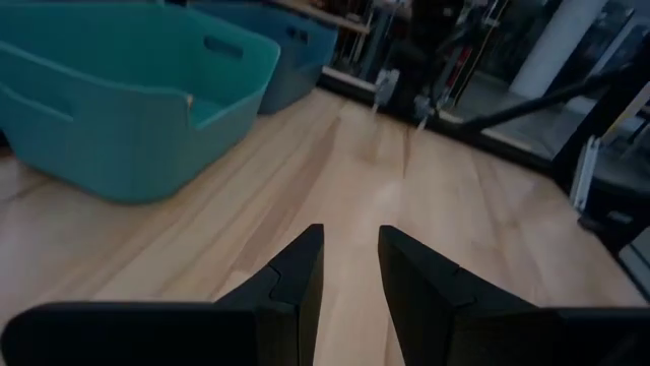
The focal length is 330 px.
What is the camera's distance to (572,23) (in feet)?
14.06

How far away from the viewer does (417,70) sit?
662mm

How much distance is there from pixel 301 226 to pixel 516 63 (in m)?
5.47

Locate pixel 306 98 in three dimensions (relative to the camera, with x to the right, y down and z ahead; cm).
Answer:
(-4.2, -17.5, 65.2)

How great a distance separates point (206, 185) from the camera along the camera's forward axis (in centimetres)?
34.8

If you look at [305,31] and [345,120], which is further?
[305,31]

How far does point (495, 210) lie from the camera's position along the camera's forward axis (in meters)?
0.50

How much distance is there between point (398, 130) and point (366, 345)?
48.3 cm

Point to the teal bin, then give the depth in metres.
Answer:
(113, 113), 0.226 metres

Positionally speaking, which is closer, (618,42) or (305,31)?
(305,31)

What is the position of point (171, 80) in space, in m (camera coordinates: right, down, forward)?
(-0.225, -0.152, 0.472)

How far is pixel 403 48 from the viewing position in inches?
25.85

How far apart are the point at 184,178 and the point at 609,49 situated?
5976 millimetres

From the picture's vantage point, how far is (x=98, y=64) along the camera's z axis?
1.206 ft

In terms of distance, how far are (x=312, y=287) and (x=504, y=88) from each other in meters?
5.62

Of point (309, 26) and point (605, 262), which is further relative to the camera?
point (309, 26)

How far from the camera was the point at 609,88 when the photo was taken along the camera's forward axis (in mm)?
615

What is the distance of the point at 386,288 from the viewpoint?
97mm
